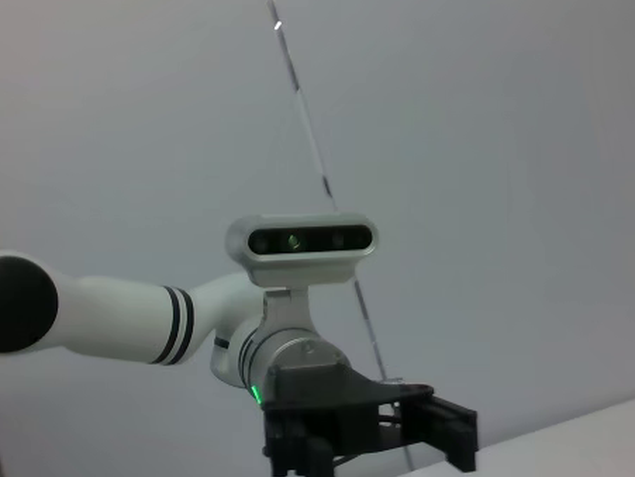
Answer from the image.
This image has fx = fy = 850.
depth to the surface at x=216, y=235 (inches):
36.1
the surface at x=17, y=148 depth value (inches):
35.1
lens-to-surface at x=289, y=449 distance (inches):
18.7
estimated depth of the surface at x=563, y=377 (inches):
37.4
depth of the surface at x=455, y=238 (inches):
36.9
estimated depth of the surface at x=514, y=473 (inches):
32.8
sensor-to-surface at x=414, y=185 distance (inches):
36.8
